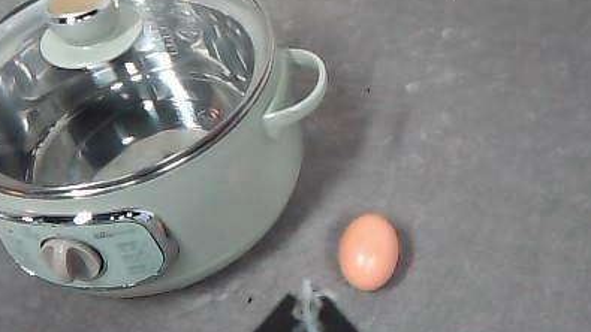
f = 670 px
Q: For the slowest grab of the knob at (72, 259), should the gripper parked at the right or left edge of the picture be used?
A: Right.
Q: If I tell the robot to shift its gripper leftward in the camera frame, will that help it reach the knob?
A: Yes.
